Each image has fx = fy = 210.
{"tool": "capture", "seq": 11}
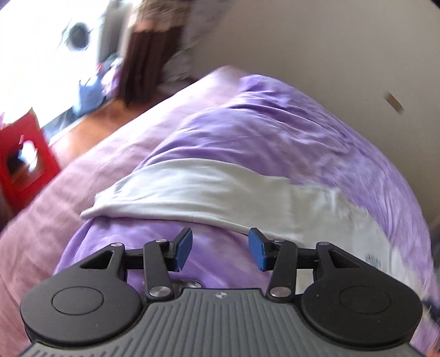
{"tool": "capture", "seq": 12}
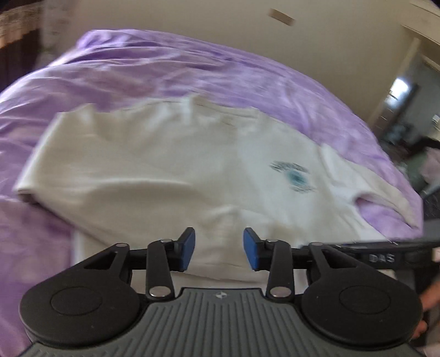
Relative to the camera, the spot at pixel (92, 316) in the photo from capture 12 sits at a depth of 0.042 meters.
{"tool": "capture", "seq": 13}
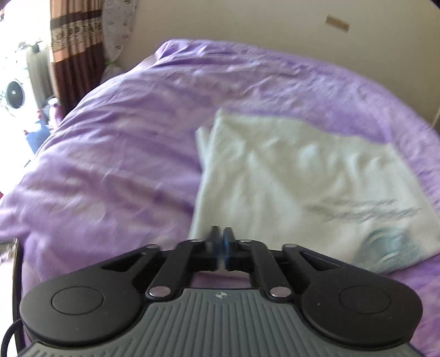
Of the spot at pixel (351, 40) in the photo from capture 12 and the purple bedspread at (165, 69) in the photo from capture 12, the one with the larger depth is the spot at pixel (351, 40) in the photo from capture 12.
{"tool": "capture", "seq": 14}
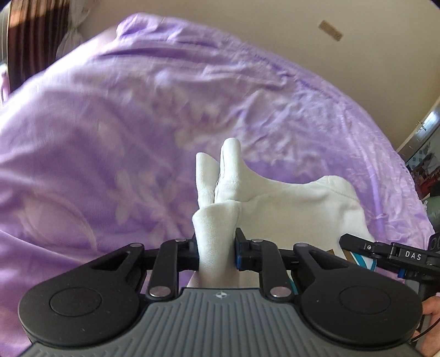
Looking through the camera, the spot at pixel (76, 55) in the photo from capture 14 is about 0.469 meters away.
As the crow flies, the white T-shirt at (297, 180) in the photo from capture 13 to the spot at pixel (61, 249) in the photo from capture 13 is 0.288 meters.
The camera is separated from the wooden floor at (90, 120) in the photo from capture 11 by 1.206 meters.
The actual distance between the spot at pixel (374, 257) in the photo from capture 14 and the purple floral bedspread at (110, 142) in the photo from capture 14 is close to 0.361 meters.
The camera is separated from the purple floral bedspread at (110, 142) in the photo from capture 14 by 0.194 meters.
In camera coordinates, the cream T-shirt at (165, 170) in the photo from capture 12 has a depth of 0.276 meters.
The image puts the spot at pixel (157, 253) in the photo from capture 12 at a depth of 0.086 meters.
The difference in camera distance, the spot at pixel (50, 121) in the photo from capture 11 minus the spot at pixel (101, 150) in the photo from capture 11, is 0.655 meters.
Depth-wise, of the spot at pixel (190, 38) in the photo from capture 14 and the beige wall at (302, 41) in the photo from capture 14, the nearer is the spot at pixel (190, 38) in the photo from capture 14.
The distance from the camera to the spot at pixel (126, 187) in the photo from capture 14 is 0.189 meters.
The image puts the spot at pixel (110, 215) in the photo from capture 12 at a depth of 0.186 meters.
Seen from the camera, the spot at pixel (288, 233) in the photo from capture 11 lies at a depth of 0.388 meters.
